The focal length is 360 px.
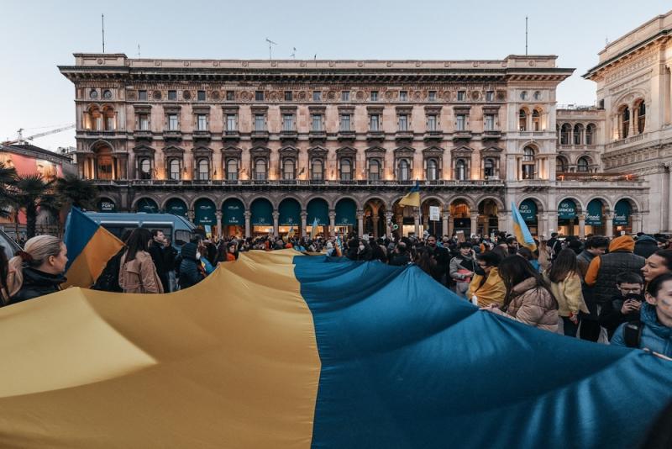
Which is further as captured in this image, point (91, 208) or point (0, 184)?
point (91, 208)

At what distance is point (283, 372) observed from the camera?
3.22 metres

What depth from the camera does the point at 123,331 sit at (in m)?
2.85

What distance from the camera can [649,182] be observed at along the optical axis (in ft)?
124

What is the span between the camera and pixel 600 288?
611 centimetres

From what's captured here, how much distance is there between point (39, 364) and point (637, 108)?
5545 cm

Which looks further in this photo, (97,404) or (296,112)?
(296,112)

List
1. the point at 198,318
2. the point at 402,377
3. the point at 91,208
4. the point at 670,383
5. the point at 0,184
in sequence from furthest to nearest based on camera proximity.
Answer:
the point at 91,208, the point at 0,184, the point at 198,318, the point at 402,377, the point at 670,383

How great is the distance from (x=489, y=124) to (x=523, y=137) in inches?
145

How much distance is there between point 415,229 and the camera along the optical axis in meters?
37.9

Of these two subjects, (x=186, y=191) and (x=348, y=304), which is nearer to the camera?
(x=348, y=304)

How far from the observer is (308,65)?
3634 centimetres

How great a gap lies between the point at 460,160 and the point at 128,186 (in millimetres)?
33109

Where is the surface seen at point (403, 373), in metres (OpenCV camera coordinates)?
(0.58, 1.27, 3.10)

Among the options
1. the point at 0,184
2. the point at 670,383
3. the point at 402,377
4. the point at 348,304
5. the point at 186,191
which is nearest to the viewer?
the point at 670,383

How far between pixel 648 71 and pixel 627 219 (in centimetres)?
1655

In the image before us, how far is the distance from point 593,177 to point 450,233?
52.9 feet

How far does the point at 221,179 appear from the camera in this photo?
3609cm

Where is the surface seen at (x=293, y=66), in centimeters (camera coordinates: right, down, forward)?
(-424, -1582, 3622)

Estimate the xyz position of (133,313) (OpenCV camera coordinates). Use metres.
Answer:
(-1.85, 0.81, 3.31)

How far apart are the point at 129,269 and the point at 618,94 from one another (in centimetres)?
5558

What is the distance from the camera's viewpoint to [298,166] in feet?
120

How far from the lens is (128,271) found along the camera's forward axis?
5.24 metres
